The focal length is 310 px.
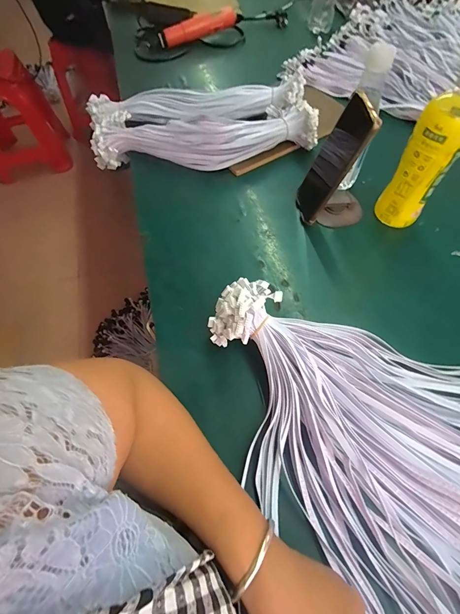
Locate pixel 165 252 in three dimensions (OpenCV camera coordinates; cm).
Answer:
(-10.1, -8.5, 48.3)

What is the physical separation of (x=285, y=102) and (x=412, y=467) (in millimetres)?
619

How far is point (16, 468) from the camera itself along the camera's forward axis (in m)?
0.14

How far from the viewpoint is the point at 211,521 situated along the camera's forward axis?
0.792 feet

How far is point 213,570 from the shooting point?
0.714 ft

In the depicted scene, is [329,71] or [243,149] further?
[329,71]

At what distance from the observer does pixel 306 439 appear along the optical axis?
1.084ft

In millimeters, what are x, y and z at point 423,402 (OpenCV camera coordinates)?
(216, 107, 347)

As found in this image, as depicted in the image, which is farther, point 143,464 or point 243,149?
point 243,149

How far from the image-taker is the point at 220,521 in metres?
0.24

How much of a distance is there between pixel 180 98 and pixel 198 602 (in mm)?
725

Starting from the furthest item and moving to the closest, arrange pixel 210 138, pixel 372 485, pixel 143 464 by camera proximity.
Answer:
pixel 210 138, pixel 372 485, pixel 143 464

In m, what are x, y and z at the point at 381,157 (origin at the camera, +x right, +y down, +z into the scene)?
(0.273, -0.269, 0.561)

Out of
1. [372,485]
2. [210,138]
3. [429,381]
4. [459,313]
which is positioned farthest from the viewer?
[210,138]

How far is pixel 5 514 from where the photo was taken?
12.7 centimetres

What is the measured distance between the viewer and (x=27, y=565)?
4.94 inches

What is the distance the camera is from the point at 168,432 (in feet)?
0.89

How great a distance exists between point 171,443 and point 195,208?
1.274 ft

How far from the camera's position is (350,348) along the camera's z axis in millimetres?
374

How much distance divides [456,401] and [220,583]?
0.30m

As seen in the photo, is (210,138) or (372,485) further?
(210,138)

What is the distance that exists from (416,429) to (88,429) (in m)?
0.32

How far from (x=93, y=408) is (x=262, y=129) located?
518 millimetres
